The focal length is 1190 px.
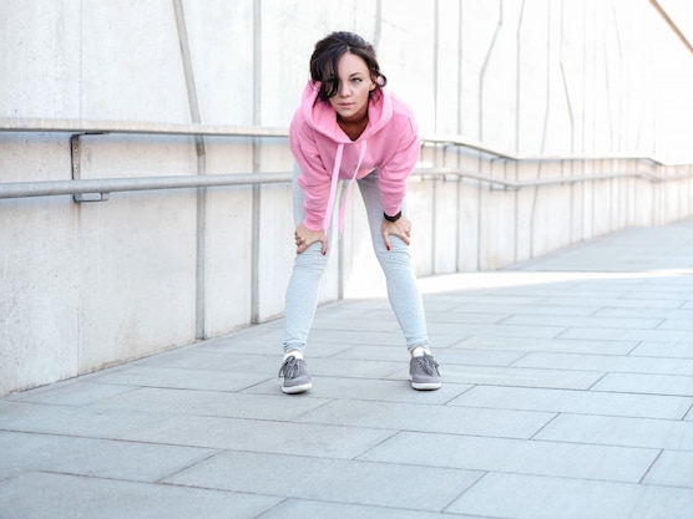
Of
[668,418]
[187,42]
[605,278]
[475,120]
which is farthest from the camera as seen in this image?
[475,120]

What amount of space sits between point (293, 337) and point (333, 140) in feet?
2.56

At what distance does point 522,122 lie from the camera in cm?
1178

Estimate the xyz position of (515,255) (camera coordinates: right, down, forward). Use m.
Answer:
(1.62, -0.04, 11.45)

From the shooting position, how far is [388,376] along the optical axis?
15.7 ft

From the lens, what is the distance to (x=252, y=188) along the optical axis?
6353 mm

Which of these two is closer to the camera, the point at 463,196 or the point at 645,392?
the point at 645,392

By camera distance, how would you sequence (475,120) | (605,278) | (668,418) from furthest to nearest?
(475,120) → (605,278) → (668,418)

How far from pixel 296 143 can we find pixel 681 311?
10.3ft

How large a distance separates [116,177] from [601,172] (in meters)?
11.1

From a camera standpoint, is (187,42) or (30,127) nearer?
(30,127)

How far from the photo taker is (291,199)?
682cm

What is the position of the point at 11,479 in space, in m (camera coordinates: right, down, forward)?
(-0.90, 0.59, 3.22)

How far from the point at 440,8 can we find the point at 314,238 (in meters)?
5.23

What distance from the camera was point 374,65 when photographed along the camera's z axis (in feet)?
13.8

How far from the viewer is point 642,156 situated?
54.4 ft

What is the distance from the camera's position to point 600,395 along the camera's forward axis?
4304 millimetres

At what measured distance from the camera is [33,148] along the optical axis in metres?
4.52

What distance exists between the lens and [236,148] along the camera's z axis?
6158 mm

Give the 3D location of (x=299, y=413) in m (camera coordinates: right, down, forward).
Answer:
(-0.16, 0.53, 4.07)

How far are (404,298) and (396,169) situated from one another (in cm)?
54

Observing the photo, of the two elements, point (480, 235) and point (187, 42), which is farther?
point (480, 235)

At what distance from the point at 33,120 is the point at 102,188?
54 cm
